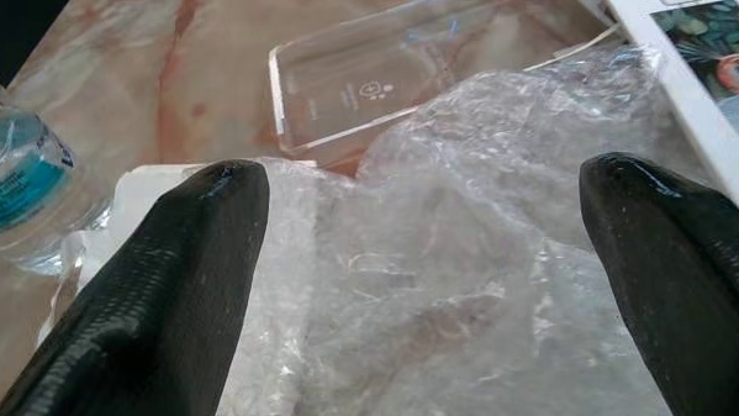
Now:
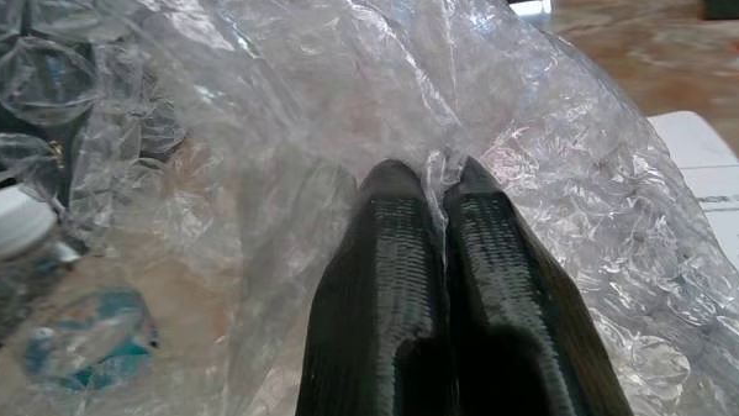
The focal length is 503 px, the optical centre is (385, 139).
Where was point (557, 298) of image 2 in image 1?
on the gripper
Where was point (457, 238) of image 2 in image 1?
on the gripper
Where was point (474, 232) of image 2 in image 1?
on the gripper
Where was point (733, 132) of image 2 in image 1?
out of view
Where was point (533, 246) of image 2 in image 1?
on the gripper
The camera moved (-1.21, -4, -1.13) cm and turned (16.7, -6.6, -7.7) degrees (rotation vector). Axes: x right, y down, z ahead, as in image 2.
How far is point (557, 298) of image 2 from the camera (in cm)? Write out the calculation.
In image 1: it moves with the camera, so can't triangulate
Estimated depth ≈ 6.0 cm
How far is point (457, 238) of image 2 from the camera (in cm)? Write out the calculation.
In image 1: it moves with the camera, so can't triangulate
Estimated depth ≈ 7.0 cm
